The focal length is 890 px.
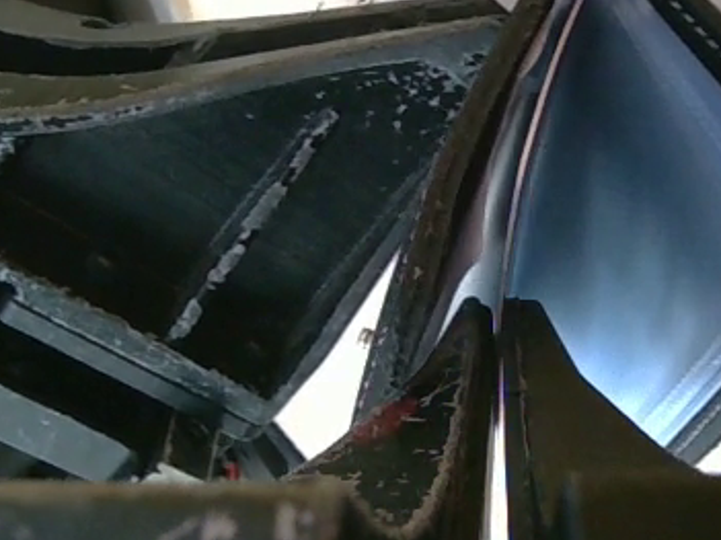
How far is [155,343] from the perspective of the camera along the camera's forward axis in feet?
0.519

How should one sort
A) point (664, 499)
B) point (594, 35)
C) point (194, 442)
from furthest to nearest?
point (194, 442), point (594, 35), point (664, 499)

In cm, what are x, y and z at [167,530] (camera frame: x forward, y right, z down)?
(3.5, -0.7, 0.9)

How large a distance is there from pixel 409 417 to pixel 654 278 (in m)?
0.070

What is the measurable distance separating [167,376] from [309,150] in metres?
0.045

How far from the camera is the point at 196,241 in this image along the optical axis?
0.162m

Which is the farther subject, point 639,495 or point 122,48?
point 122,48

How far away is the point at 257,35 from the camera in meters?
0.168

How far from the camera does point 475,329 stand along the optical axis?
4.92 inches

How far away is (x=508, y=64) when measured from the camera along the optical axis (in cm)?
14.2

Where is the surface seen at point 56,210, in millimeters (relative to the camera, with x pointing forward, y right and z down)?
(158, -49, -10)

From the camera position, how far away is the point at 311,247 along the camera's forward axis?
0.163 metres

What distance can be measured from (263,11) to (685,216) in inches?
7.20

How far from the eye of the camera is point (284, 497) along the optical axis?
35mm

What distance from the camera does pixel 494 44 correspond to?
146mm

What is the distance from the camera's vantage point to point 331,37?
0.166 metres

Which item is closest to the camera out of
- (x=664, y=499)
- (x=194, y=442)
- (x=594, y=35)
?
(x=664, y=499)

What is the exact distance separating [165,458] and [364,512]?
4.91 inches

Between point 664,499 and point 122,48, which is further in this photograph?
point 122,48

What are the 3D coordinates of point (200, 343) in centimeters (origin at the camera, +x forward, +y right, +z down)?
(16.2, -2.6, 1.2)

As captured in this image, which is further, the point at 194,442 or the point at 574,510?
the point at 194,442

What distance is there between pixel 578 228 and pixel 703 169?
28 millimetres
